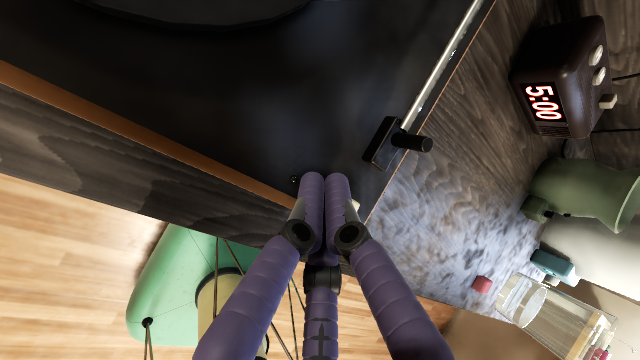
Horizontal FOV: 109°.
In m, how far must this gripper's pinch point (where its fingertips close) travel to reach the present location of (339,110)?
0.053

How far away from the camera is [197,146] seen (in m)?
0.111

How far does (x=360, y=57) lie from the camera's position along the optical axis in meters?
0.136

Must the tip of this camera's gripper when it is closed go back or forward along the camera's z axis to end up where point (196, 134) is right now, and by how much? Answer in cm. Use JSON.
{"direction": "back", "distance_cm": 2.0}

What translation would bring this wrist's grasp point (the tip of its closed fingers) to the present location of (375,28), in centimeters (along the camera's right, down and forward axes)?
(3.0, -9.8, 0.6)

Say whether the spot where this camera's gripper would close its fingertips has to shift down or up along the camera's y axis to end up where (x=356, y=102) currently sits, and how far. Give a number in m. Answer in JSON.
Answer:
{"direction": "up", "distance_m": 0.057}

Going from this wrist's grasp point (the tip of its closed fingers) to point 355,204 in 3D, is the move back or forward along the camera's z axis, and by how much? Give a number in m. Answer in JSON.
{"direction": "forward", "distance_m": 0.020}

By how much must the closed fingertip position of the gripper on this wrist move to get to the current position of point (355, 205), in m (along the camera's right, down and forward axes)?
(0.021, 0.007, 0.020)

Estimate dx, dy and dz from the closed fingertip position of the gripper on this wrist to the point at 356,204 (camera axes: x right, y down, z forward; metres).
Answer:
(0.021, 0.006, 0.021)

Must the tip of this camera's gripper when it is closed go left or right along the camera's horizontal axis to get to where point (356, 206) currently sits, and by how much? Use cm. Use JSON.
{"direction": "right", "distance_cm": 2.1}

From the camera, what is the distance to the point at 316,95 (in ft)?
0.429

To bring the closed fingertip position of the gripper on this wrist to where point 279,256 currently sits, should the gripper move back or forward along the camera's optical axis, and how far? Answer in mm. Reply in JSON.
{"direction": "back", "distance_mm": 53}

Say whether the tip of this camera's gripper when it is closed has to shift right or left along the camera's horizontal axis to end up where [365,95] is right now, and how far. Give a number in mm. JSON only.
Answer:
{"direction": "right", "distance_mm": 26}

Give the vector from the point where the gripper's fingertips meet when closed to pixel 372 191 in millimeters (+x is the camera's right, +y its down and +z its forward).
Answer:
(36, -1, 41)

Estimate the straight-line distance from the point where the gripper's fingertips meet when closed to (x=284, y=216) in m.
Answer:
0.094

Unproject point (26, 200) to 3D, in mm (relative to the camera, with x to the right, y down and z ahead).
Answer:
(-820, 57, 651)

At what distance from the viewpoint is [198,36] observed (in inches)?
3.92
